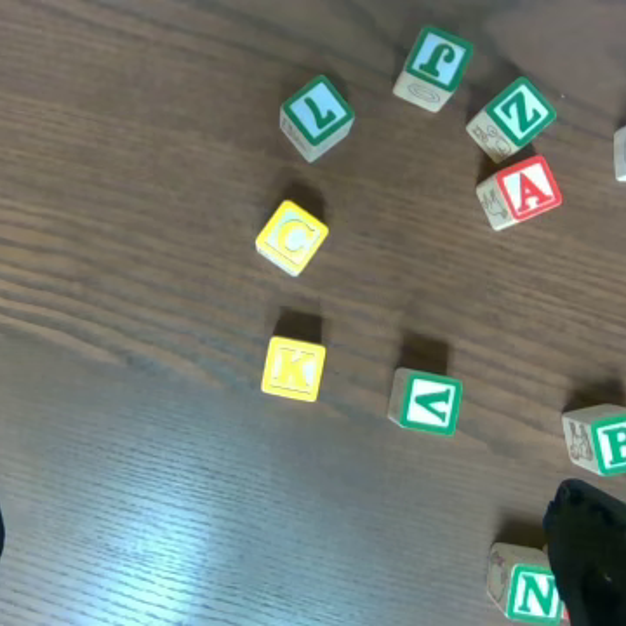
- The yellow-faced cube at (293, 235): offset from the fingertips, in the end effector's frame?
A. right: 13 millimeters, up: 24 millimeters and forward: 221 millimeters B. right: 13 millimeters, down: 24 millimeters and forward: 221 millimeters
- B.
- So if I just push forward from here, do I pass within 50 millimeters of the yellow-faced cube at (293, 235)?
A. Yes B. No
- A.
